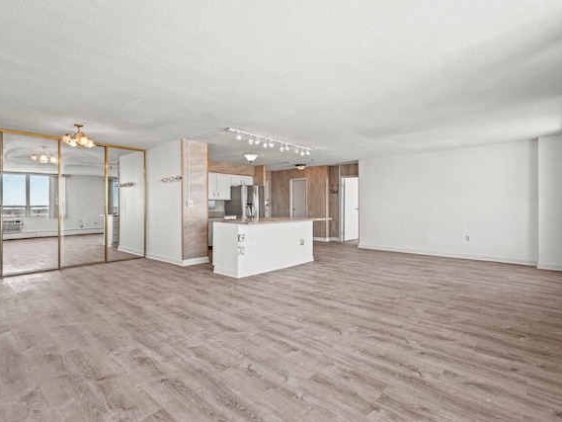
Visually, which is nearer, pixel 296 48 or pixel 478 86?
pixel 296 48

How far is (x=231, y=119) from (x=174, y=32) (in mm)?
2451

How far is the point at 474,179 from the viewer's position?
7.31 metres

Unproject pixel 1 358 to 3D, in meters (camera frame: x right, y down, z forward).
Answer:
(-2.31, 1.21, 2.58)

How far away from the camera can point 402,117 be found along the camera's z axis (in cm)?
483

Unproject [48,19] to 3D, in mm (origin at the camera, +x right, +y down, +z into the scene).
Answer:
(-1665, -1373, 2247)

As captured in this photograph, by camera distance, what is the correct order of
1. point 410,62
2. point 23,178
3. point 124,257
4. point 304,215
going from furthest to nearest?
point 304,215 → point 124,257 → point 23,178 → point 410,62

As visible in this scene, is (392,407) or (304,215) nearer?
(392,407)

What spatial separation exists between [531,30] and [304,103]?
7.72 feet

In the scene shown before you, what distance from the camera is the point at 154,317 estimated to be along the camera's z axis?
3539mm

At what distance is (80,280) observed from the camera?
17.5 feet

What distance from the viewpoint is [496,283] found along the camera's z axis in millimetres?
5147

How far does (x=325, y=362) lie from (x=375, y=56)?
268 centimetres

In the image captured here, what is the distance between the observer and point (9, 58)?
2835 mm

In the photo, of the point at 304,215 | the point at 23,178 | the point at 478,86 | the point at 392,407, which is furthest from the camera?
the point at 304,215

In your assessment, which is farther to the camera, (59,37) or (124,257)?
(124,257)

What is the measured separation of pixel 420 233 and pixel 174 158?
20.8ft

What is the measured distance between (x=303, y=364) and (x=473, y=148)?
696cm

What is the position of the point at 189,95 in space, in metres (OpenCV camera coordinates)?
(-1.12, -1.41, 3.84)

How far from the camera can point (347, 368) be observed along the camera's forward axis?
2448 mm

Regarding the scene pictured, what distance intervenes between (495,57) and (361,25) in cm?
146

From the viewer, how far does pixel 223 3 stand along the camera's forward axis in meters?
2.09

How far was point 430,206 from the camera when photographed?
8.02m
